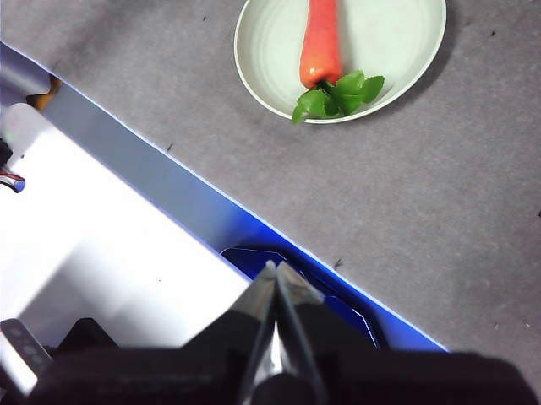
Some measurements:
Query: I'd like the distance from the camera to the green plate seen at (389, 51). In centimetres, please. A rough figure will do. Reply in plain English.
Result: It's 36 centimeters away.
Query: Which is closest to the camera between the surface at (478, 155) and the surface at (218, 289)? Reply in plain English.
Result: The closer one is the surface at (478, 155).
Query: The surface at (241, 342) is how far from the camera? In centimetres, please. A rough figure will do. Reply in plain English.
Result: Maybe 8 centimeters.
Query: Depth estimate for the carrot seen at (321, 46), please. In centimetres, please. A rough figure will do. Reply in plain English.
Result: The camera is 34 centimeters from the carrot seen at (321, 46).
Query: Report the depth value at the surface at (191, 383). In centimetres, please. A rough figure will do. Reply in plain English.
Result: The depth is 5 centimeters.
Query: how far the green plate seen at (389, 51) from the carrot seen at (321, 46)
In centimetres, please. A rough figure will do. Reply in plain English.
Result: They're about 7 centimeters apart.
